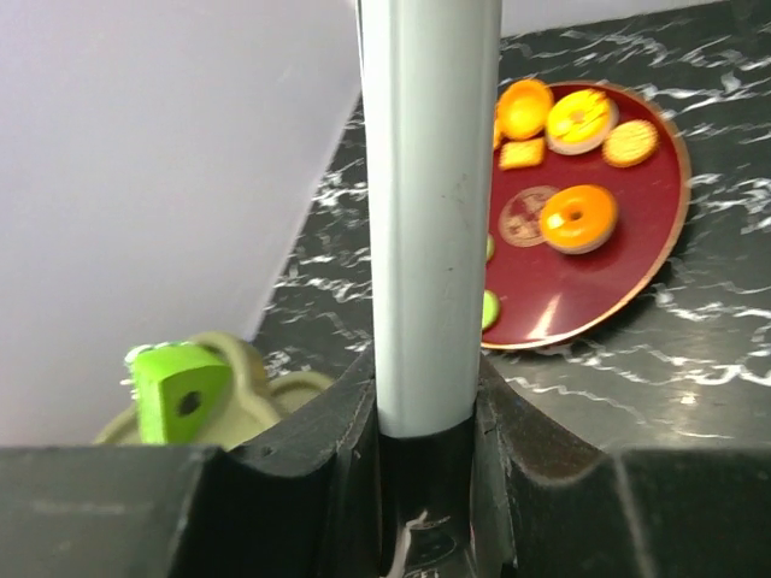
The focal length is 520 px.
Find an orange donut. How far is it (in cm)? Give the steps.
Position in the image: (578, 213)
Opposite edges: (540, 219), (616, 219)
Size in pixels = 616 - 540 = 76 px
Physical size ~ 6.9 cm
Depth = focal length * physical size / size in pixels = 520 * 6.9 / 76 = 47.2 cm
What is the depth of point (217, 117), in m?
0.66
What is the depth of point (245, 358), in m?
0.30
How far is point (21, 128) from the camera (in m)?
0.52
